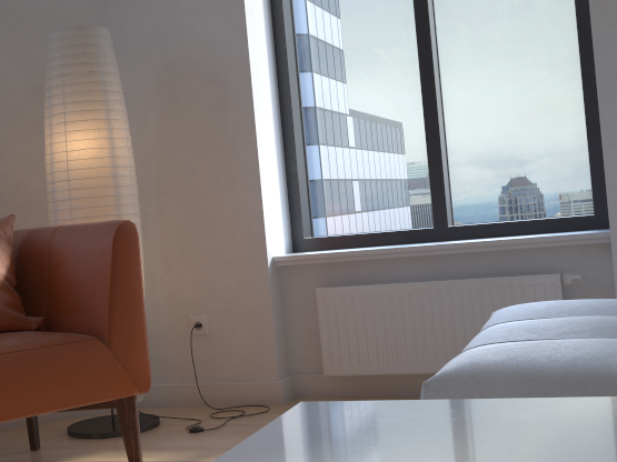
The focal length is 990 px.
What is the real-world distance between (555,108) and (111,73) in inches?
71.0

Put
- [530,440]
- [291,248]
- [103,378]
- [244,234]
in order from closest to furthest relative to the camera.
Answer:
1. [530,440]
2. [103,378]
3. [244,234]
4. [291,248]

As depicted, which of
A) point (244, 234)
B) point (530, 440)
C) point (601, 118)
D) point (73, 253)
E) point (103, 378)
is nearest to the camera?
point (530, 440)

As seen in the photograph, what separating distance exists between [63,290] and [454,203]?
183 cm

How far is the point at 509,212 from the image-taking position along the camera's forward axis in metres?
4.19

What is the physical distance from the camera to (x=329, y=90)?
14.4 feet

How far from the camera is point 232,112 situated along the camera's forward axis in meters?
4.03

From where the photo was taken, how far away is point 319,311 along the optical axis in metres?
4.00

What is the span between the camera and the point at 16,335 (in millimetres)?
2889

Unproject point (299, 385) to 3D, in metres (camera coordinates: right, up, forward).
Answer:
(-0.04, -0.65, 4.14)

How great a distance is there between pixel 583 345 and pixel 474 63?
2.31 meters

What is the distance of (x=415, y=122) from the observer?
14.1ft

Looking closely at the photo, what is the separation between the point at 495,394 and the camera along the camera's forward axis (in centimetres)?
195

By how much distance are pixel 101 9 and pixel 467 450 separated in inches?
132

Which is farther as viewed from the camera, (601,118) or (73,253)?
(601,118)

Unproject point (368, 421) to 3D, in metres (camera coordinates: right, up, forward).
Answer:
(0.09, -0.28, 1.47)

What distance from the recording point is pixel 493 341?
93.8 inches

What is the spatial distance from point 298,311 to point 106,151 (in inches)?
42.5

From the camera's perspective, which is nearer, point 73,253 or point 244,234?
point 73,253

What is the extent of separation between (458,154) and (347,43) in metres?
0.69

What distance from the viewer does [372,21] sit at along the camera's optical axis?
433 cm

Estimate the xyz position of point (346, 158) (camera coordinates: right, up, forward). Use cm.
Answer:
(16, 32, 438)

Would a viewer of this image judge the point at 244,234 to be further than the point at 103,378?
Yes
